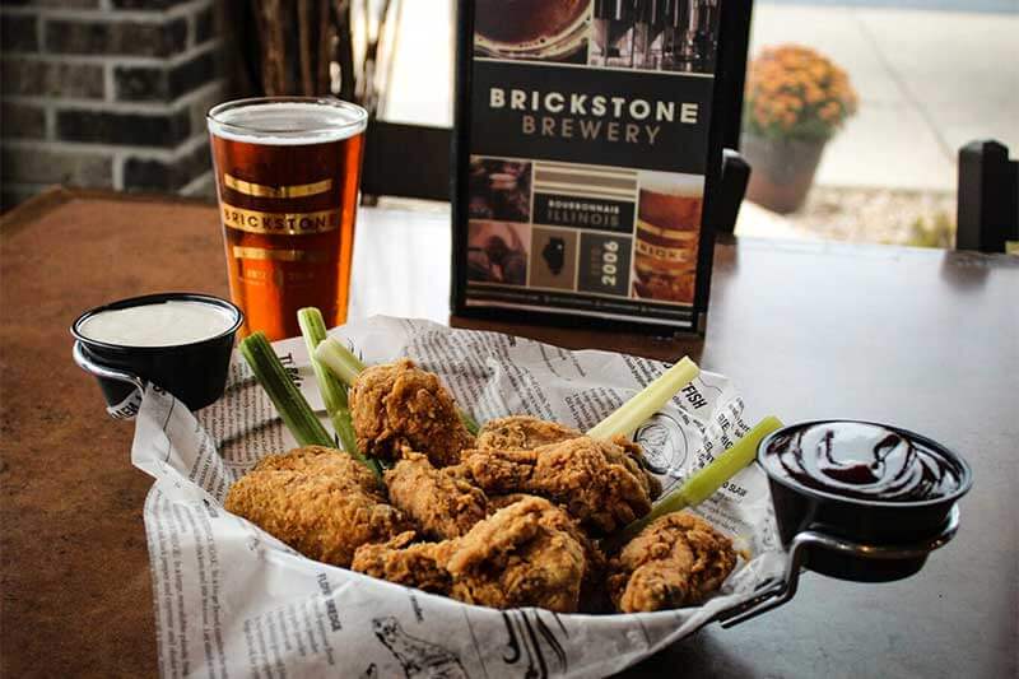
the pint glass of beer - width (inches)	2.8
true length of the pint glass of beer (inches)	5.0
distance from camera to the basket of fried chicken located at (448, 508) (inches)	29.7
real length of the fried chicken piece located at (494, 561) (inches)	3.4
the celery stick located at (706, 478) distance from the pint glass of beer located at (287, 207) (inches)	11.8
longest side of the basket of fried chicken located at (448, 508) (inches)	9.9
